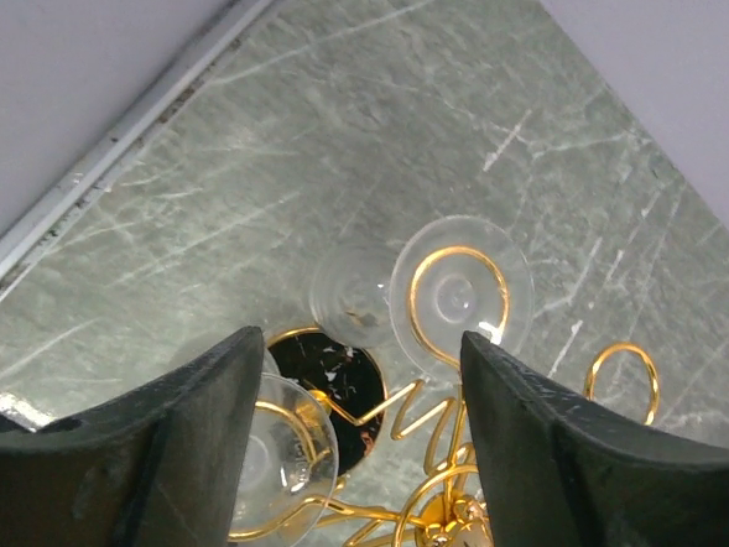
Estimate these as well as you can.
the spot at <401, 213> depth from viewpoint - 53 cm
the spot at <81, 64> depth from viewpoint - 32 cm
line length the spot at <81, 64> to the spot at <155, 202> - 14 cm
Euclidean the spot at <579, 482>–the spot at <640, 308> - 66 cm
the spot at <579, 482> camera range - 7 cm
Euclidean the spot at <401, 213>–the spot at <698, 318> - 48 cm
